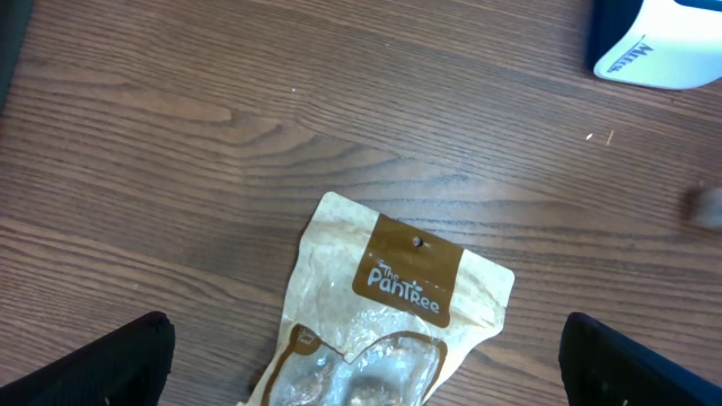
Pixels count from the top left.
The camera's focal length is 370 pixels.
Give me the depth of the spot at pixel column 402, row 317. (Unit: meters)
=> Approximately 0.262 meters
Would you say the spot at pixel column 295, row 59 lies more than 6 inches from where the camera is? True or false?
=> True
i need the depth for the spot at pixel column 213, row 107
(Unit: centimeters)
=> Approximately 28.4 centimeters
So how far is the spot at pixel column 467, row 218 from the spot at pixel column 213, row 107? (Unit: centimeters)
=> Approximately 21.5 centimeters
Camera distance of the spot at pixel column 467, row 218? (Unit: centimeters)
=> Approximately 28.4 centimeters
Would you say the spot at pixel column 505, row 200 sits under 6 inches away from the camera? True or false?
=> False
